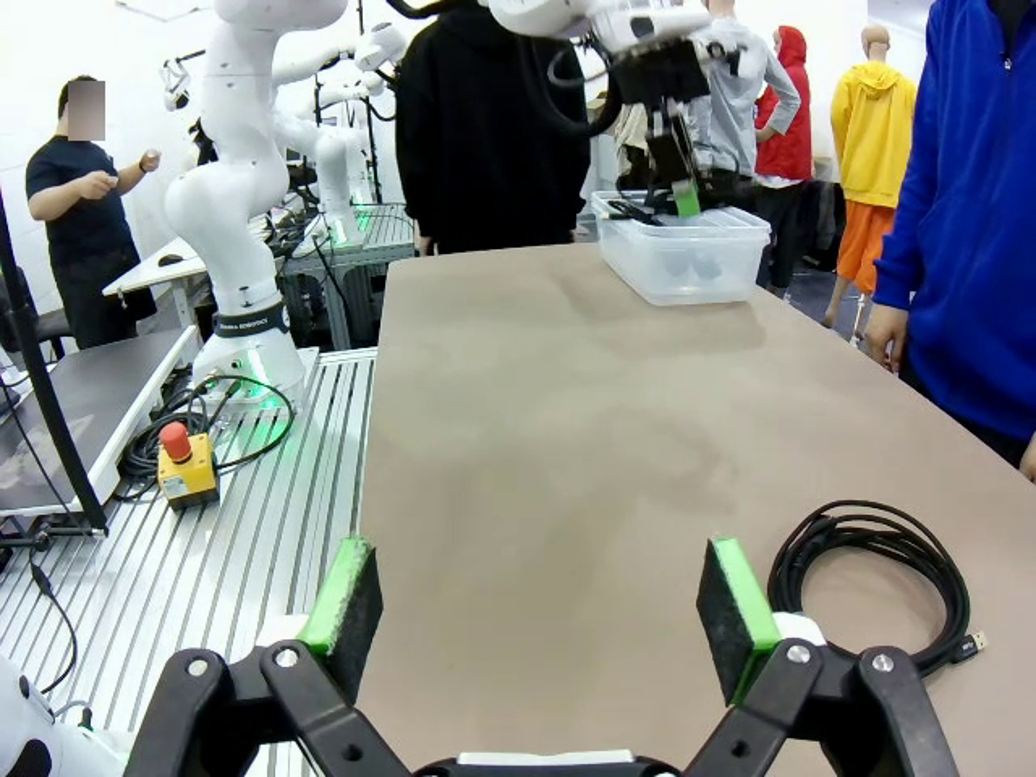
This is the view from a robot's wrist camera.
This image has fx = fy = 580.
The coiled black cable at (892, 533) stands 2.3 centimetres high.
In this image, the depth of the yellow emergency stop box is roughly 66.3 centimetres.
